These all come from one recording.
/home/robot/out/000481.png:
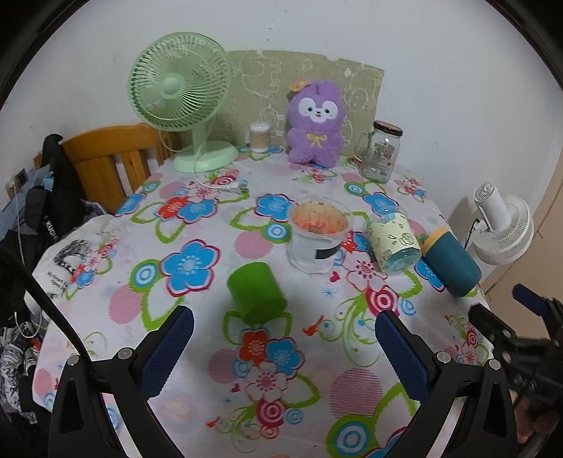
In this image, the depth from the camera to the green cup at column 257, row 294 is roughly 20 cm.
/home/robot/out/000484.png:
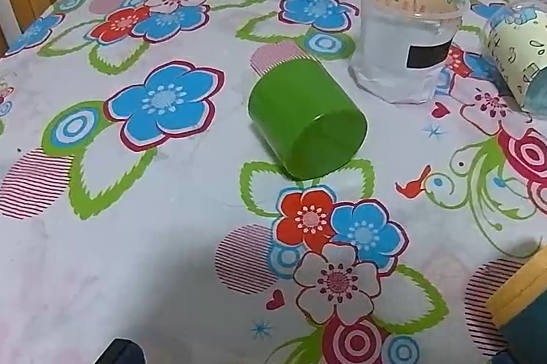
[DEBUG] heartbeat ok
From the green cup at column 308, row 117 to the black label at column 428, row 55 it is 10 cm.
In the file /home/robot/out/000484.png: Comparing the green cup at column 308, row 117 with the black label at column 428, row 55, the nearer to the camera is the green cup.
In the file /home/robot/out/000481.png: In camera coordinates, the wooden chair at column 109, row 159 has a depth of 55 cm.
